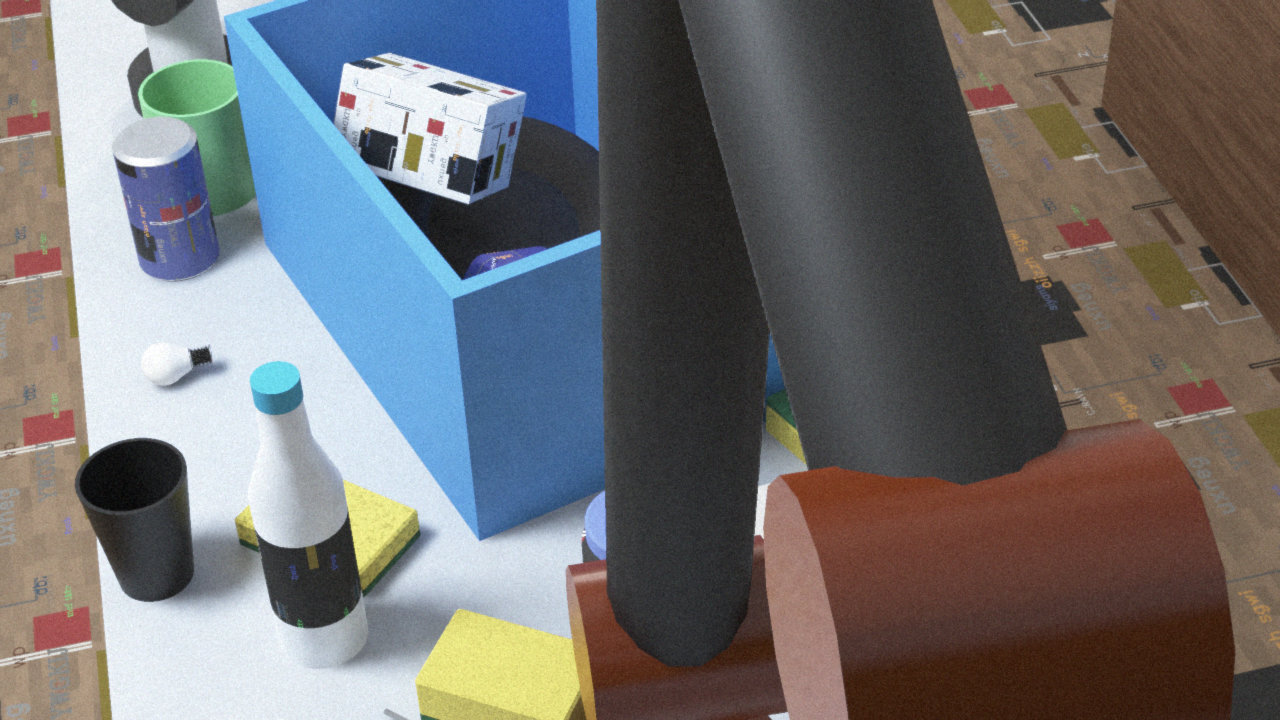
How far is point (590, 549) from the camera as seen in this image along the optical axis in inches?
51.66

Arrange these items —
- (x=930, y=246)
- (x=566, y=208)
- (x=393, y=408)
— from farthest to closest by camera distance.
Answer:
(x=566, y=208) → (x=393, y=408) → (x=930, y=246)

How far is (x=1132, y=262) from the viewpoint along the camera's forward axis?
3051 millimetres

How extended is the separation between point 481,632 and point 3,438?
166.5cm

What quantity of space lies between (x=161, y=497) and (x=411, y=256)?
0.25m

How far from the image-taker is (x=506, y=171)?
1616 mm

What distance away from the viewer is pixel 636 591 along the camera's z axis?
1105 mm

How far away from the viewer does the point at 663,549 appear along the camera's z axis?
106.5 centimetres

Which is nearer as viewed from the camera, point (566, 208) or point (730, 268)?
point (730, 268)

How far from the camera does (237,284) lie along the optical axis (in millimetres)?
1697

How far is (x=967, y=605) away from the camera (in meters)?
0.58

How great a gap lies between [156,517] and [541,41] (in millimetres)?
572

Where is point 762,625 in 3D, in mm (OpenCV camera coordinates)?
(68, 147, 1154)

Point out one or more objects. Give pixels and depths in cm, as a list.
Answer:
- box [430,126]: 155.6 cm
- can [166,198]: 164.4 cm

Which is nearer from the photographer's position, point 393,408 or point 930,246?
point 930,246

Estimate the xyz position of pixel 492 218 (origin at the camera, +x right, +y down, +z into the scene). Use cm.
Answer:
(-11.6, -11.2, 164.8)

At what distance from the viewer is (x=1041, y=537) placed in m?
0.59

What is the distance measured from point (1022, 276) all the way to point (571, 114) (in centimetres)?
137.6
